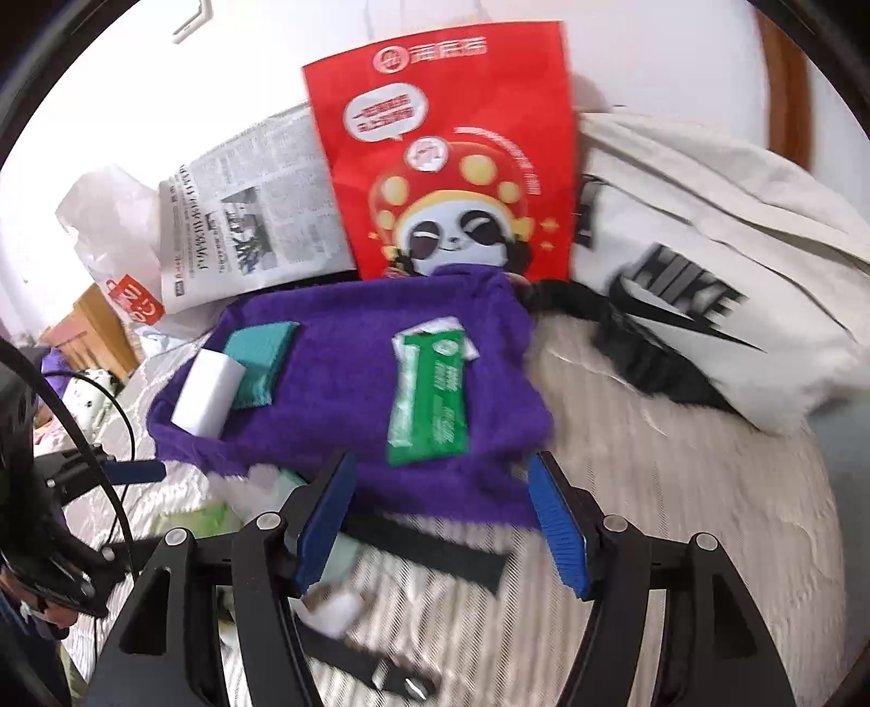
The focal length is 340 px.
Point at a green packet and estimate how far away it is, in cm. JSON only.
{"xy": [430, 397], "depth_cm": 25.0}
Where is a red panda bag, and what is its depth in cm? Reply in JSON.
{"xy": [452, 163], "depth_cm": 25.1}
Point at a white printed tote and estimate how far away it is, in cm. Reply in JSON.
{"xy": [707, 272], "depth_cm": 17.5}
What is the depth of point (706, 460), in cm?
18.1
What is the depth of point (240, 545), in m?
0.06
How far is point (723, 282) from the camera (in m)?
0.17
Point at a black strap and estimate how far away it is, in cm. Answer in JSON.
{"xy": [430, 555], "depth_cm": 17.5}
